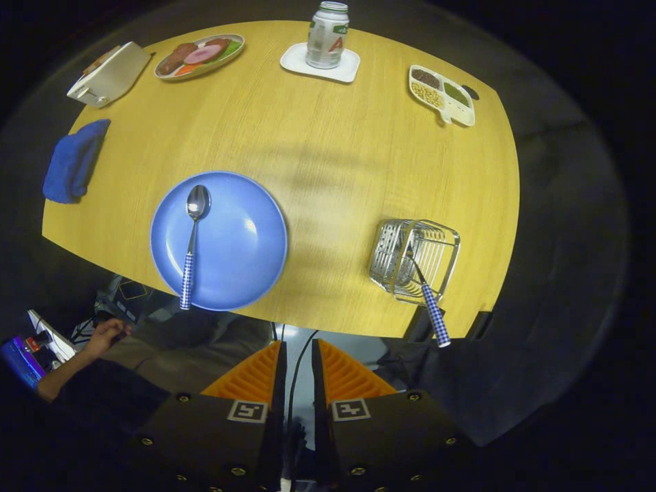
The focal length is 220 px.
> If you measured from the camera, would the spot at pixel column 435, row 128 or the spoon at column 191, row 239 be closer?
spoon at column 191, row 239
> What's the depth of the spot at pixel column 299, row 198 in this frame (centimetres)?
30.6
> I want to know how far the blue plate at column 242, row 253 is from the camera. (in centimetres)
29.6
